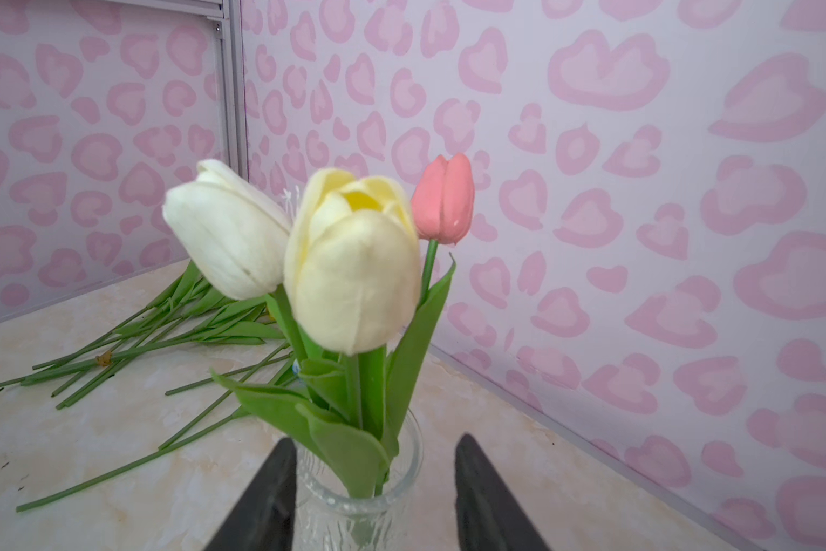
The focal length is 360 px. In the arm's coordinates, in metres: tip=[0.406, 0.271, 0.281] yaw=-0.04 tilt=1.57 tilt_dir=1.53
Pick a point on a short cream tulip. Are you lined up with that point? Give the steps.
Short cream tulip: at (353, 249)
Going straight down, the gripper lands: below the image
Error right in the image: about -0.008 m
Error up in the image: about 0.006 m
Image right, in the arm's axes = (cos(yaw), sin(yaw)) = (cos(-0.04), sin(-0.04)) = (0.999, -0.040)
Image up, in the arm's axes = (-sin(yaw), cos(yaw)) = (0.040, 0.999)
Move = error right * image right + error up * image up = -0.008 * (0.999, -0.040) + 0.006 * (0.040, 0.999) = (-0.008, 0.006) m
New position = tip + move = (0.406, 0.271) + (-0.008, 0.006) = (0.398, 0.277) m
Length of the move = sqrt((-0.008)^2 + 0.006^2) = 0.010 m
Lined up (within 0.02 m)? 0.010 < 0.02, so yes
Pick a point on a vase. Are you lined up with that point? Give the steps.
Vase: at (350, 534)
Going straight down, the gripper lands: below the image
Error right in the image: about 0.001 m
Error up in the image: about 0.031 m
Image right, in the arm's axes = (cos(yaw), sin(yaw)) = (cos(-0.04), sin(-0.04)) = (0.999, -0.040)
Image up, in the arm's axes = (-sin(yaw), cos(yaw)) = (0.040, 0.999)
Move = error right * image right + error up * image up = 0.001 * (0.999, -0.040) + 0.031 * (0.040, 0.999) = (0.002, 0.031) m
New position = tip + move = (0.406, 0.271) + (0.002, 0.031) = (0.408, 0.302) m
Length of the move = sqrt(0.002^2 + 0.031^2) = 0.031 m
Lined up (within 0.02 m)? 0.031 >= 0.02, so no
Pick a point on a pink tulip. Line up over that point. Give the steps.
Pink tulip: at (443, 195)
Going straight down, the gripper lands: below the image
Error right in the image: about 0.034 m
Error up in the image: about 0.113 m
Image right, in the arm's axes = (cos(yaw), sin(yaw)) = (cos(-0.04), sin(-0.04)) = (0.999, -0.040)
Image up, in the arm's axes = (-sin(yaw), cos(yaw)) = (0.040, 0.999)
Move = error right * image right + error up * image up = 0.034 * (0.999, -0.040) + 0.113 * (0.040, 0.999) = (0.038, 0.112) m
New position = tip + move = (0.406, 0.271) + (0.038, 0.112) = (0.444, 0.383) m
Length of the move = sqrt(0.038^2 + 0.112^2) = 0.118 m
Already lined up (within 0.02 m)? 0.118 >= 0.02, so no
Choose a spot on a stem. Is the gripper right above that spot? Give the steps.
Stem: at (177, 446)
Going straight down, the gripper lands: below the image
Error right in the image: about -0.173 m
Error up in the image: about 0.186 m
Image right, in the arm's axes = (cos(yaw), sin(yaw)) = (cos(-0.04), sin(-0.04)) = (0.999, -0.040)
Image up, in the arm's axes = (-sin(yaw), cos(yaw)) = (0.040, 0.999)
Move = error right * image right + error up * image up = -0.173 * (0.999, -0.040) + 0.186 * (0.040, 0.999) = (-0.165, 0.193) m
New position = tip + move = (0.406, 0.271) + (-0.165, 0.193) = (0.241, 0.464) m
Length of the move = sqrt((-0.165)^2 + 0.193^2) = 0.254 m
Lined up (within 0.02 m)? 0.254 >= 0.02, so no
